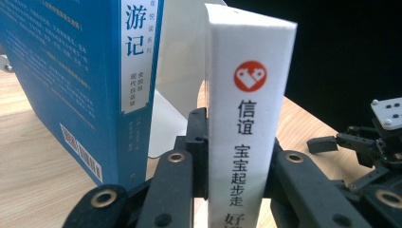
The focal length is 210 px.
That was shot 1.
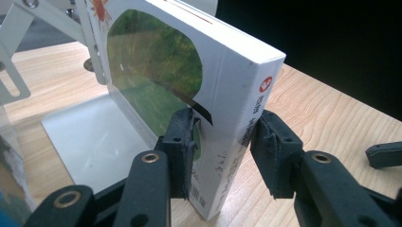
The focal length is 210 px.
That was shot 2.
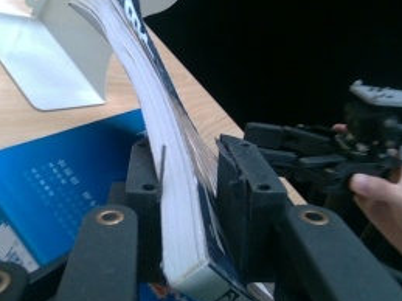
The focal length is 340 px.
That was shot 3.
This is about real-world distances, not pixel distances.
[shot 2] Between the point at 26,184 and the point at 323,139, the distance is 28.0 centimetres.
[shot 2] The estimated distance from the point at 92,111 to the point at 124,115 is 3.5 centimetres.
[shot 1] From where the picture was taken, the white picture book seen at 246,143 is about 6.3 centimetres away.
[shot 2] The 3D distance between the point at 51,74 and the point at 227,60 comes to 27.4 centimetres.
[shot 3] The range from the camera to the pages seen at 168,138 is 9.3 centimetres.
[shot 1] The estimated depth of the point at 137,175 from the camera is 17.8 centimetres.
